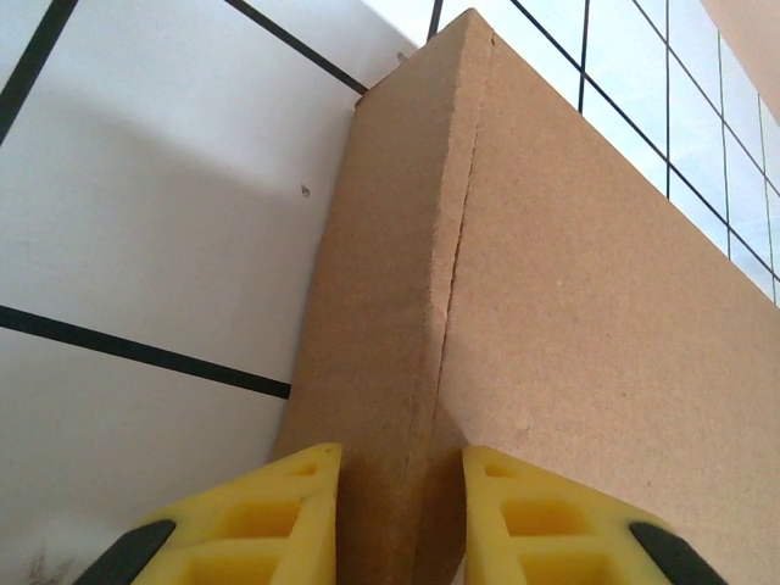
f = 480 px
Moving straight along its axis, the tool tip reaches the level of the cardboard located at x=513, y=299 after 2.8 cm.
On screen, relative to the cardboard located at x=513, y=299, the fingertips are lower.
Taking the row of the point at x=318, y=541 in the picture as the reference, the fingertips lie above it.
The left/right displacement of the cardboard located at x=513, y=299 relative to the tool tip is 2.7 cm right.
